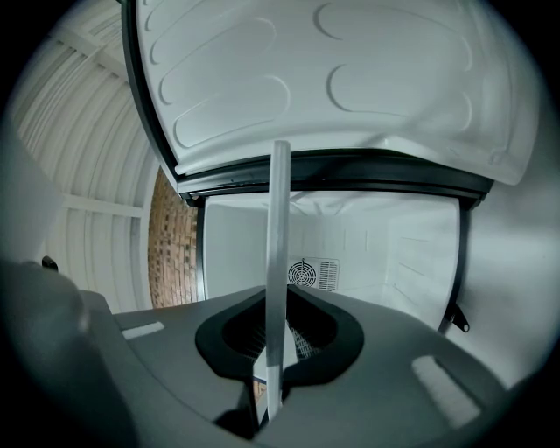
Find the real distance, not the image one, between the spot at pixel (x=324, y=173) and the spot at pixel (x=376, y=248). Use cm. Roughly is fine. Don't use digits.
Thirty-two centimetres
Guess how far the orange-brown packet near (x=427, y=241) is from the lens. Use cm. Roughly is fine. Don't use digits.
Not in the image
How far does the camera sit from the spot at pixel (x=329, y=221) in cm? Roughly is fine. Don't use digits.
Thirty-five centimetres
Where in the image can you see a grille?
(x=311, y=274)
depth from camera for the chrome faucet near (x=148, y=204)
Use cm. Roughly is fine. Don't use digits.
Not in frame
